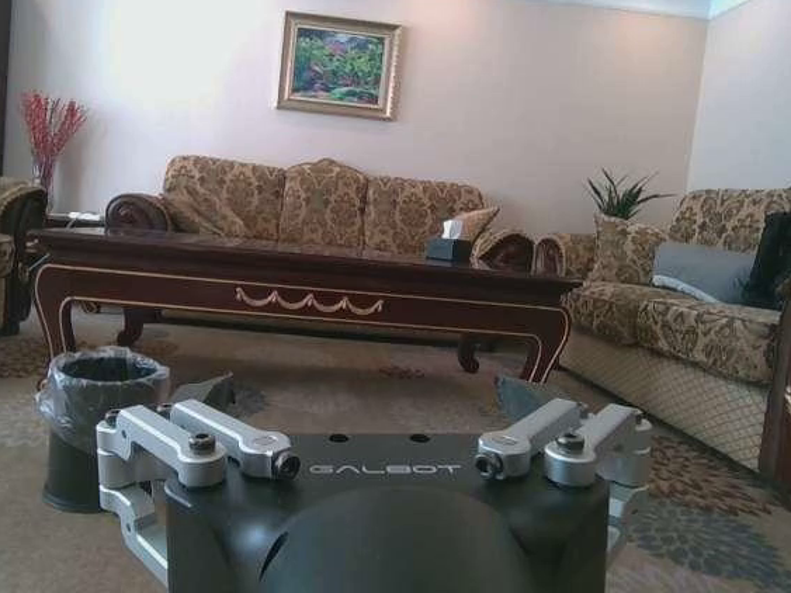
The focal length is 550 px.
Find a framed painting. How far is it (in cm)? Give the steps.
Pixel: (340, 62)
Edges: (283, 59), (396, 72)
Size in pixels = √((396 − 283)² + (72 − 59)²) = 114 px
Real size ≈ 77.3 cm
Depth = focal length × real size ÷ size in pixels = 550 × 77.3 ÷ 114 = 372.9 cm
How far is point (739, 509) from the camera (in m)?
1.341
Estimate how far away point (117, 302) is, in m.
1.662
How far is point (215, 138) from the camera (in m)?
3.738
